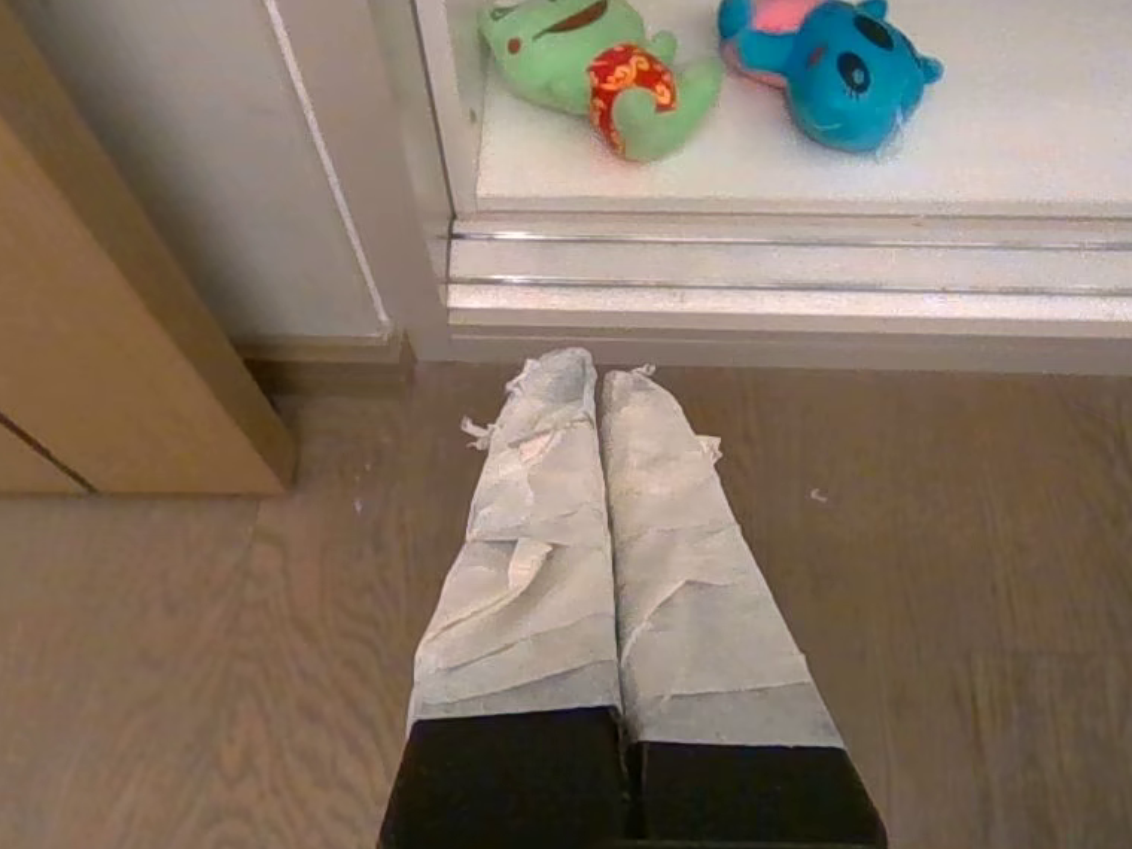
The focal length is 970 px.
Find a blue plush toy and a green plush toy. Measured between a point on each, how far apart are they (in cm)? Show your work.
Blue plush toy: pixel (809, 42), depth ≈ 72.2 cm
Green plush toy: pixel (577, 57), depth ≈ 74.3 cm
Offset across the image ≈ 17.2 cm
Depth offset = 74.3 − 72.2 = 2.1 cm
Total distance = √(offset across the image² + depth offset²) = √(17.2² + 2.1²) = 17.3 cm
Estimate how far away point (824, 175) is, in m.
0.771
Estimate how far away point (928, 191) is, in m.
0.759
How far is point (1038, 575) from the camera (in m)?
0.707
